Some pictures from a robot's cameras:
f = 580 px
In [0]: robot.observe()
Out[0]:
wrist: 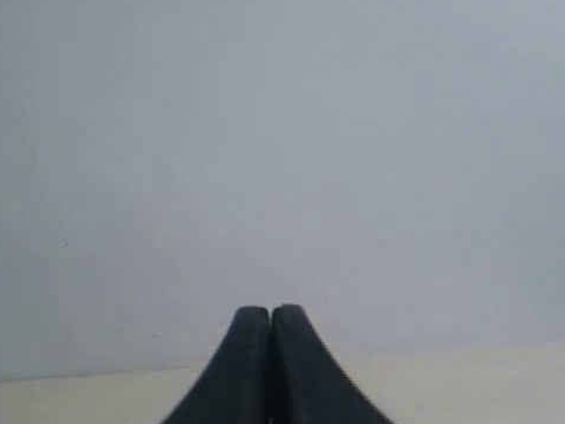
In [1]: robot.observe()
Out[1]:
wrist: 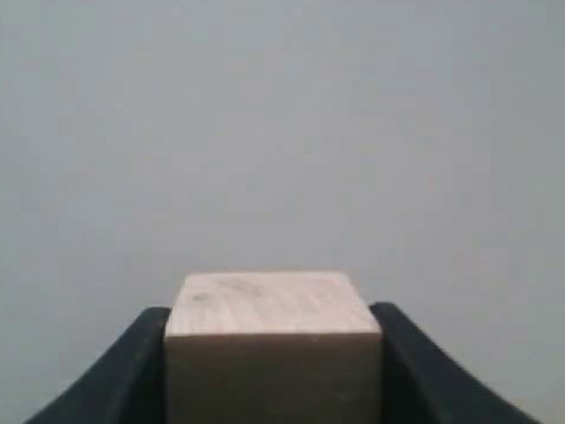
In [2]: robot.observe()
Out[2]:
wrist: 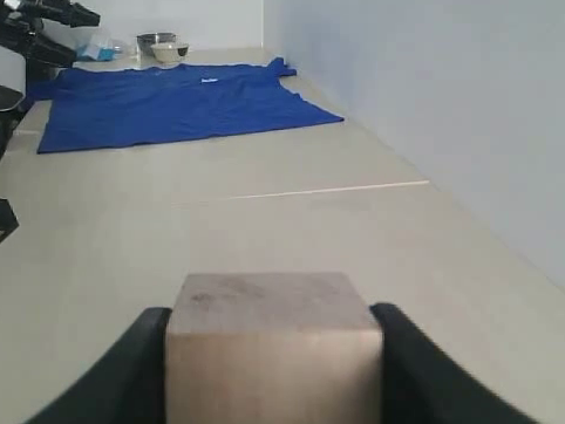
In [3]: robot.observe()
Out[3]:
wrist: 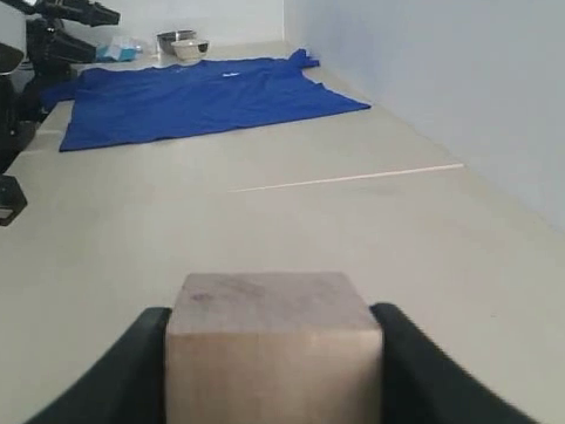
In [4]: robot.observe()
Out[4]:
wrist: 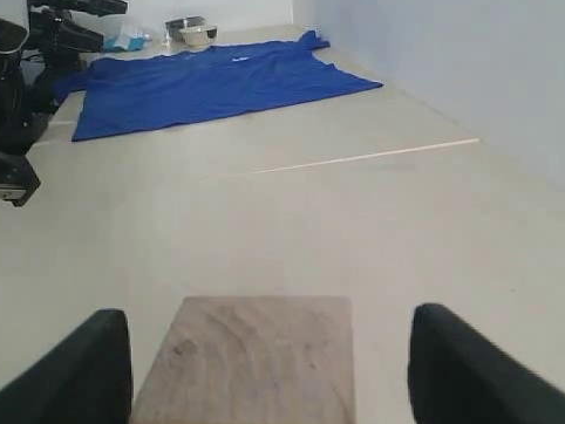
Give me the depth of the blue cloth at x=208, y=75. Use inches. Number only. 48.1
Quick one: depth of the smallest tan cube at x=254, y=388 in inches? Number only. 4.1
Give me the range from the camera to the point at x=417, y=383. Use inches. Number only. 4.6
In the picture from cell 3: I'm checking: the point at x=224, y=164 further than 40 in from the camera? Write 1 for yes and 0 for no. 0
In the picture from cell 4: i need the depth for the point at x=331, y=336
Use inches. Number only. 4.5
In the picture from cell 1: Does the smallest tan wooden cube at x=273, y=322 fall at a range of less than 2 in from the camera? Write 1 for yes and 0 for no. 0
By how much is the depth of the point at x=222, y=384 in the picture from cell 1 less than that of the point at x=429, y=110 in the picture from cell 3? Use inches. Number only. 30.6
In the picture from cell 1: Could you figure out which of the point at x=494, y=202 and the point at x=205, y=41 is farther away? point at x=494, y=202
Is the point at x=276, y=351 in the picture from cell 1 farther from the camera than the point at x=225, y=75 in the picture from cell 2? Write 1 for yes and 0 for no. 0
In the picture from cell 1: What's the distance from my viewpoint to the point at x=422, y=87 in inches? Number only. 17.5
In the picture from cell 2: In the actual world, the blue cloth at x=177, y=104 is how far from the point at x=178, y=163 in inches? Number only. 12.6
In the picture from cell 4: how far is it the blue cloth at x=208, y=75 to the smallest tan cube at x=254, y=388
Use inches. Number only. 46.2
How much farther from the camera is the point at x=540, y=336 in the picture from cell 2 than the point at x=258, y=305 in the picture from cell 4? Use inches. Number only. 15.9
